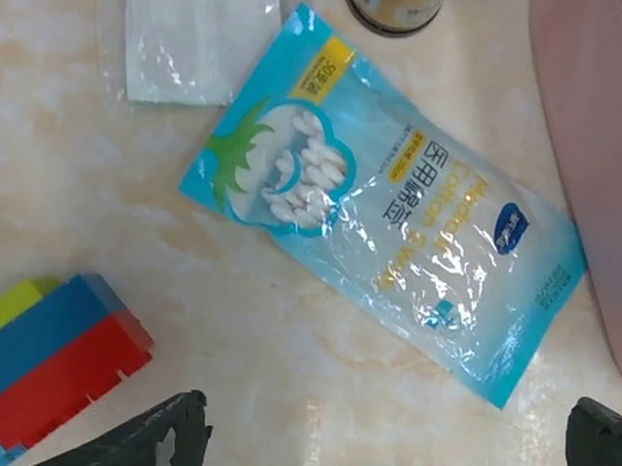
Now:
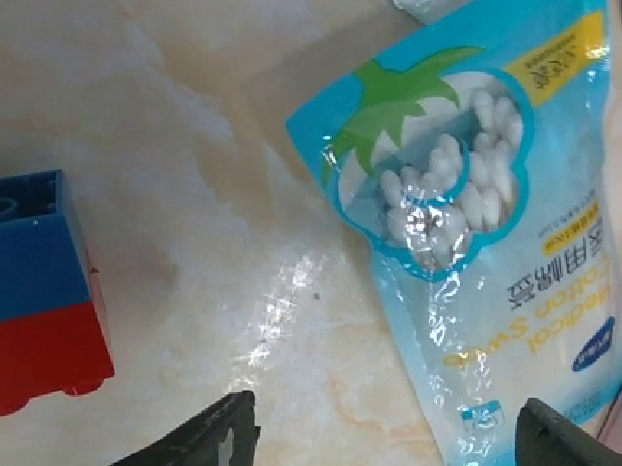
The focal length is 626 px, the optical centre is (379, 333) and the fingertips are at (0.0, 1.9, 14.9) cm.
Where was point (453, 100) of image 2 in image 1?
[269, 129]
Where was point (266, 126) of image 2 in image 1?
[186, 202]
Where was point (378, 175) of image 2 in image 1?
[256, 191]
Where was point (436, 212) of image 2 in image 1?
[298, 193]
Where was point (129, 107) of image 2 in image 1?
[116, 228]
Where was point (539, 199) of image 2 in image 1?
[362, 152]
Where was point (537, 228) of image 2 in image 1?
[375, 168]
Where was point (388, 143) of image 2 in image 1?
[244, 171]
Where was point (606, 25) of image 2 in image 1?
[343, 39]
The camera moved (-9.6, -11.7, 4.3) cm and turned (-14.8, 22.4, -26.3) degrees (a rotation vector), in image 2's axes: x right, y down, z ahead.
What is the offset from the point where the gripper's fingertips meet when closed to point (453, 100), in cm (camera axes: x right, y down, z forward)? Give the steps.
In image 1: (269, 129)
Lens distortion: small
With the camera's turn undone = (269, 129) rotated by (14.8, -22.4, 26.3) degrees = (138, -216)
Parallax in y = -216 - 100 = -316 px
Pixels from centre = -216 - 333 = -549 px
Depth = (focal length * move down - pixels from centre * move ahead) / parallax = (626 * (-11.7) - (-549) * 4.3) / (-316) = (-7324.2 - (-2360.7)) / (-316) = -4963.5 / (-316) = 15.7 cm
Right of the camera = (x - centre x) * depth / focal length = (453 - 379) * 15.7 / 626 = 1.9 cm
Down from the camera = (y - centre y) * depth / focal length = (100 - 333) * 15.7 / 626 = -5.8 cm
Offset = (right, down, depth) - fingertips = (1.9, -5.8, 15.7) - (0.0, 1.9, 14.9) = (1.9, -7.7, 0.8) cm
Between the fingers? no
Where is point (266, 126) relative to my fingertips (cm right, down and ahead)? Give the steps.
In image 1: (186, 202)
Lens distortion: small
With the camera's turn undone = (186, 202) rotated by (14.8, -22.4, 26.3) degrees = (-15, -201)
Parallax in y = -201 - 126 = -327 px
Pixels from centre = -201 - 333 = -534 px
Depth = (focal length * move down - pixels from centre * move ahead) / parallax = (626 * (-11.7) - (-534) * 4.3) / (-327) = (-7324.2 - (-2296.2)) / (-327) = -5028 / (-327) = 15.4 cm
Right of the camera = (x - centre x) * depth / focal length = (266 - 379) * 15.4 / 626 = -2.8 cm
Down from the camera = (y - centre y) * depth / focal length = (126 - 333) * 15.4 / 626 = -5.1 cm
Offset = (right, down, depth) - fingertips = (-2.8, -5.1, 15.4) - (0.0, 1.9, 14.9) = (-2.8, -7.0, 0.5) cm
Between the fingers? no
